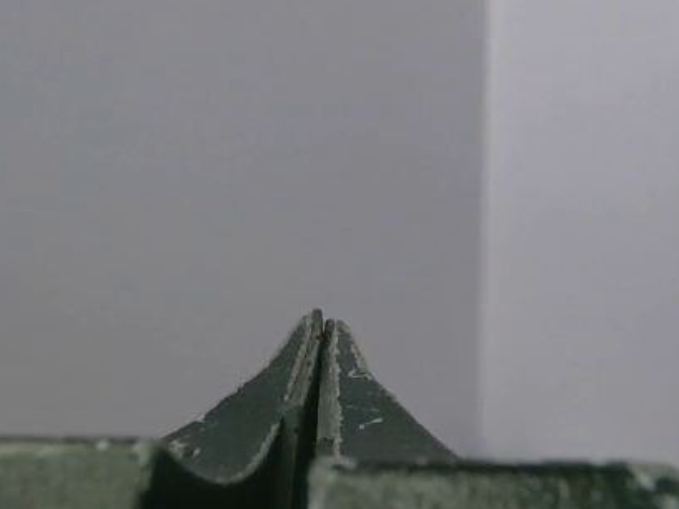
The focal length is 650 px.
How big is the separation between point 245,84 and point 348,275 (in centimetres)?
30.4

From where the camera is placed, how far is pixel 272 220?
0.847m

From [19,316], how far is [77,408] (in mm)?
124

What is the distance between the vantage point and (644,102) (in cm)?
85.9

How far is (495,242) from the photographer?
109.3 cm

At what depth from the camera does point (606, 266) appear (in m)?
0.934

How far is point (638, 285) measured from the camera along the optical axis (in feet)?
2.957

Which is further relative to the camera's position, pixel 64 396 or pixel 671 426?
pixel 671 426

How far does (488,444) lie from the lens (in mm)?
1170

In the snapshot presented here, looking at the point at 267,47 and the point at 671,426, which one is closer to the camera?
the point at 267,47

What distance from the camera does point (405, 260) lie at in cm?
99.9

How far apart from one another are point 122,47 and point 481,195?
0.616m

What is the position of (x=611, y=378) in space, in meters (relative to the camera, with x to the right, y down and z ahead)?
(0.403, 0.184, 0.954)

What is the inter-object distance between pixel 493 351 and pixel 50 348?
2.363ft

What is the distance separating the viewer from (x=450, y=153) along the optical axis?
102.4 cm

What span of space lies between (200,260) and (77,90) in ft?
0.773

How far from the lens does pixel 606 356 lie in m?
0.954

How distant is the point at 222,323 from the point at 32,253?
0.791ft

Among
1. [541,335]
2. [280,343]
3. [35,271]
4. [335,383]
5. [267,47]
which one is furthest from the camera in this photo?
[541,335]

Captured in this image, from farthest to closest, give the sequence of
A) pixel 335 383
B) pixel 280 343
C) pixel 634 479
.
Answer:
pixel 280 343 → pixel 335 383 → pixel 634 479

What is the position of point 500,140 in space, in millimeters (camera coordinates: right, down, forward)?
(261, -185, 1054)

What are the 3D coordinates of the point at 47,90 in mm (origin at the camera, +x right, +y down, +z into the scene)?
(-297, -167, 665)

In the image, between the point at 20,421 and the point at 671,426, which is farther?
the point at 671,426
